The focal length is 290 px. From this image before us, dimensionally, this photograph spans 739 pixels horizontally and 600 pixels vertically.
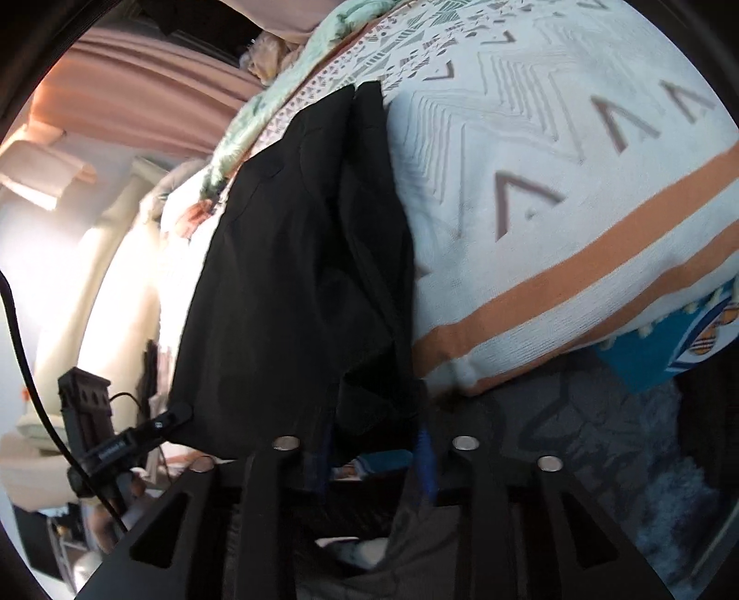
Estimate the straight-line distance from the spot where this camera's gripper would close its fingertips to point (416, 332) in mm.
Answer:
38

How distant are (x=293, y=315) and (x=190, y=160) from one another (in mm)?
1889

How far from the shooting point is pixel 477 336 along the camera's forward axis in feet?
0.404

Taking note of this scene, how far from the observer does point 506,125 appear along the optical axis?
139 millimetres

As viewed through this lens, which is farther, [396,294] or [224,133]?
[224,133]

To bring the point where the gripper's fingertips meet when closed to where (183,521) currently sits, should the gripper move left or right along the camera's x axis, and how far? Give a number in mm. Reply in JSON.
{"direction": "left", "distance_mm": 47}

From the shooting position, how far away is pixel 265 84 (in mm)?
1091

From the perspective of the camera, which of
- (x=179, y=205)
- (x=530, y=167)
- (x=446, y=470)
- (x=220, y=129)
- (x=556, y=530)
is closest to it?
(x=556, y=530)

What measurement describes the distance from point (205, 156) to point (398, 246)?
6.540 feet

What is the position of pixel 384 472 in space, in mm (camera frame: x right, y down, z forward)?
(15, 234, 391)

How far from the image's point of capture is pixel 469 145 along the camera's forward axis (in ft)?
0.508

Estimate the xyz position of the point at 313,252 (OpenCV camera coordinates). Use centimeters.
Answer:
(-3.5, -3.8, 15.8)

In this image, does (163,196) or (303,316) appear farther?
(163,196)

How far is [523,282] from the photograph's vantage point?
4.53 inches

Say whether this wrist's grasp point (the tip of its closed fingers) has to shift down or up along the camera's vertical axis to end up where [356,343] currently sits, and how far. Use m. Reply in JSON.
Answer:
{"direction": "up", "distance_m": 0.026}

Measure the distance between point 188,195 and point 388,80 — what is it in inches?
47.62

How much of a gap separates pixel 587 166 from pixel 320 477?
172mm

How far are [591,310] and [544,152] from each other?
0.091m

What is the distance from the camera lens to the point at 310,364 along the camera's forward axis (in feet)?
0.465

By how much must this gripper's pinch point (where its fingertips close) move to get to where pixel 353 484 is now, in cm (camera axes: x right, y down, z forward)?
(-3.4, 21.7, 25.8)

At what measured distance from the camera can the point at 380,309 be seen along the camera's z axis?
0.409 feet

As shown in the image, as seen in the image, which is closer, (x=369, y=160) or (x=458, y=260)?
(x=458, y=260)

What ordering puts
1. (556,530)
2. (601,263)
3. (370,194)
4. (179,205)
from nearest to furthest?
(556,530) → (601,263) → (370,194) → (179,205)

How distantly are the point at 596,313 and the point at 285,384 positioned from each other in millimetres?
157

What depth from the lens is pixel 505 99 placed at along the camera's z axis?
143mm

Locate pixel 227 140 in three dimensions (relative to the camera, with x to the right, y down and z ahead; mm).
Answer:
(-758, -924, 1122)

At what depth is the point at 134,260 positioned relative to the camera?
1.090 m
